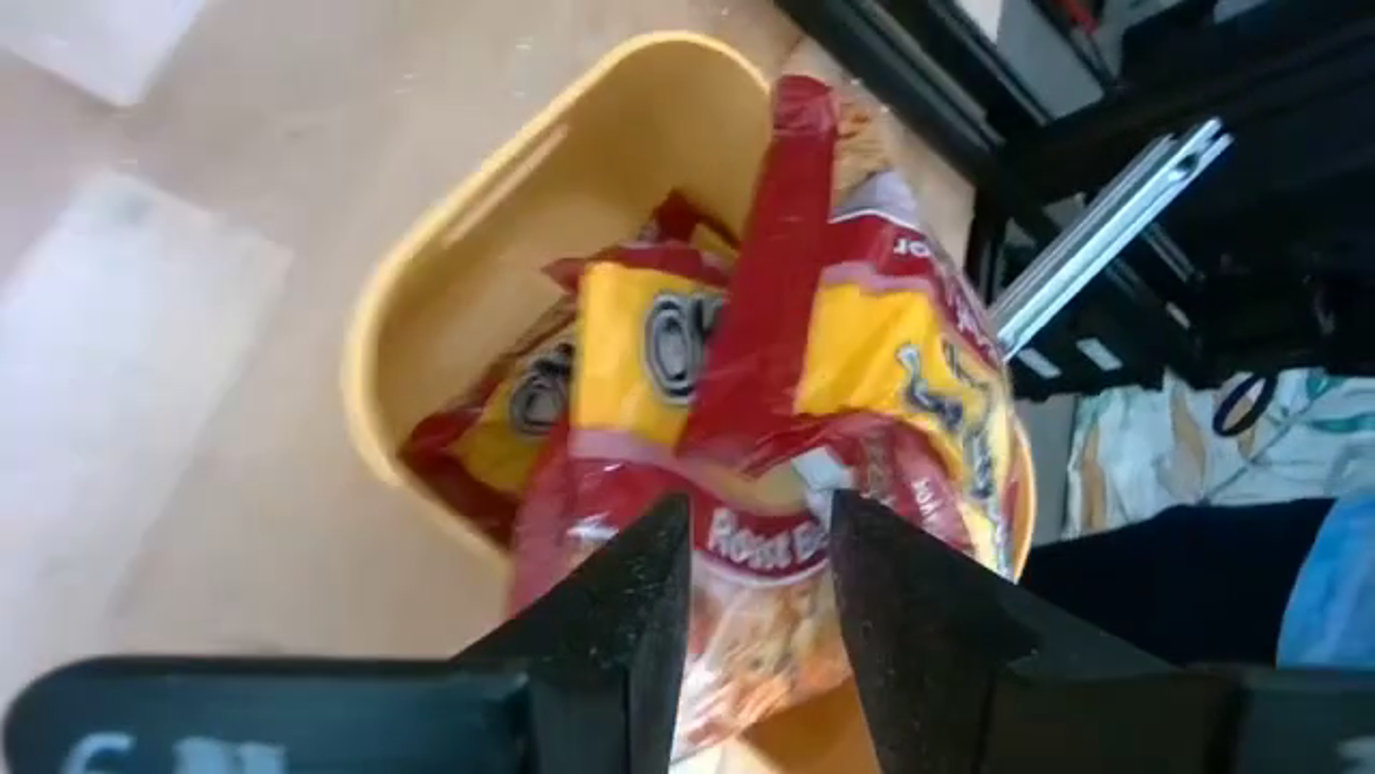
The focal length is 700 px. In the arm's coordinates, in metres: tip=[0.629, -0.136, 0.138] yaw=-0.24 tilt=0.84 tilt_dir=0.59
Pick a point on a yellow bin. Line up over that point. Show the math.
Yellow bin: pixel (465, 280)
Where the gripper would land: (470, 537)
Offset right in the picture ≈ -0.012 m
Offset up in the picture ≈ 0.076 m
Picture right, in the arm's axes = (cos(yaw), sin(yaw)) = (cos(-0.24), sin(-0.24)) = (0.971, -0.238)
Picture up, in the arm's axes = (-sin(yaw), cos(yaw)) = (0.238, 0.971)
Move = offset right × picture right + offset up × picture up = -0.012 × (0.971, -0.238) + 0.076 × (0.238, 0.971) = (0.006, 0.077) m
Goal = tip + move = (0.629, -0.136) + (0.006, 0.077) = (0.635, -0.059) m
Length of the move = √(0.006² + 0.077²) = 0.077 m
Lined up to begin with (within 0.02 m)? 0.077 ≥ 0.02, so no
